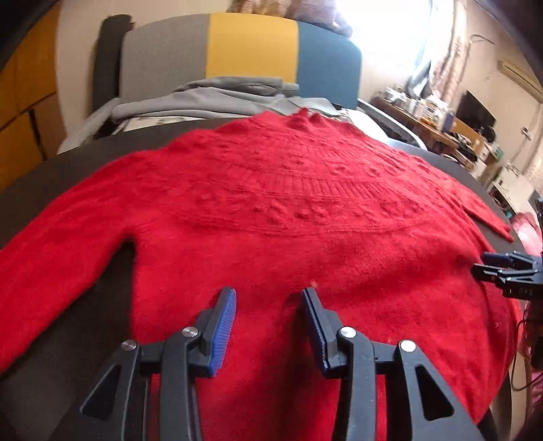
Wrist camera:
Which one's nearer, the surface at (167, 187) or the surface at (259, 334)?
the surface at (259, 334)

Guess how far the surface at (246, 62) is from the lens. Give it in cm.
62.3cm

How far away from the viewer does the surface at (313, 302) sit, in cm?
10.2cm

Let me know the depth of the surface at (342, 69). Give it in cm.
72.4cm

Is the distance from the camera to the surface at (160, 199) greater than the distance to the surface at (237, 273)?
yes

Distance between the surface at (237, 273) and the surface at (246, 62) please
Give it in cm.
88.3cm

